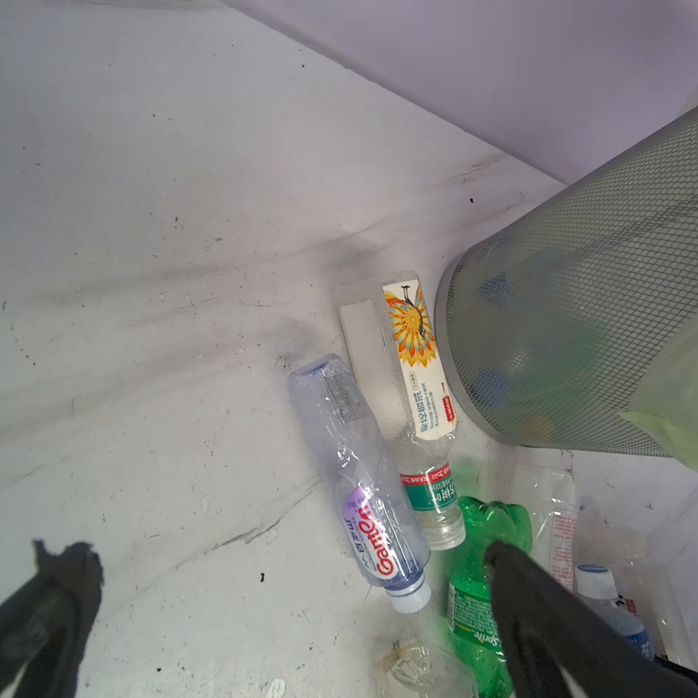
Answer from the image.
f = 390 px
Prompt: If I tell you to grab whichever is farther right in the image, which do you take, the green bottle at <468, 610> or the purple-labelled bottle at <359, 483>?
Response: the green bottle

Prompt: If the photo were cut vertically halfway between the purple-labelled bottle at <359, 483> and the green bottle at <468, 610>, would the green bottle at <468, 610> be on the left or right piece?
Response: right

